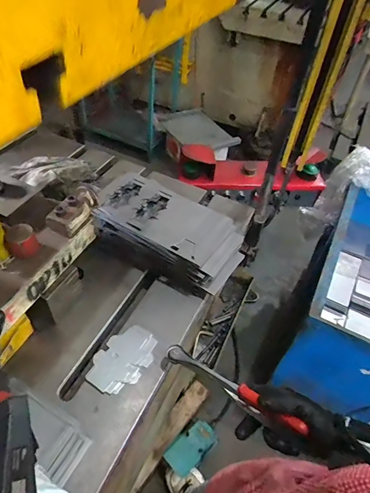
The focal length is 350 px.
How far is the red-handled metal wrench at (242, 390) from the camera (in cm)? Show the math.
Opposite edges: (168, 348), (304, 435)
Physical size across the line of sight ≈ 22.7 cm
Size in the image = √((304 − 168)² + (435 − 348)²) = 161 px
Distance from the camera = focal length × physical size / size in the image = 350 × 22.7 / 161 = 49.3 cm
